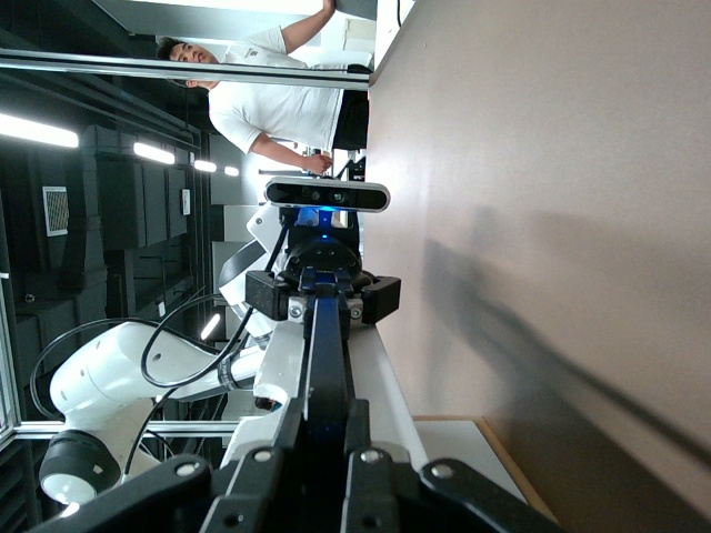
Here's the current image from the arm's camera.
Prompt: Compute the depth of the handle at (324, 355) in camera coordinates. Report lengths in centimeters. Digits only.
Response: 17.4

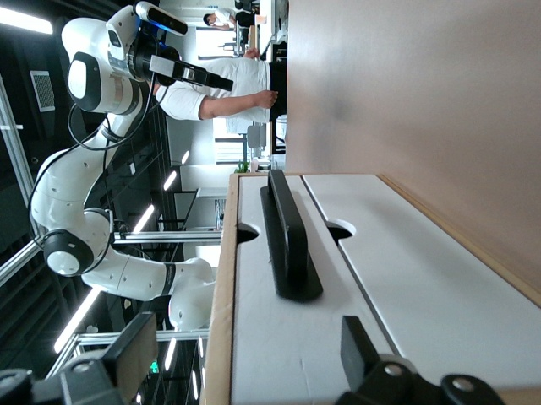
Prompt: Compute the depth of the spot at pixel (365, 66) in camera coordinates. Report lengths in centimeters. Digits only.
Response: 49.2

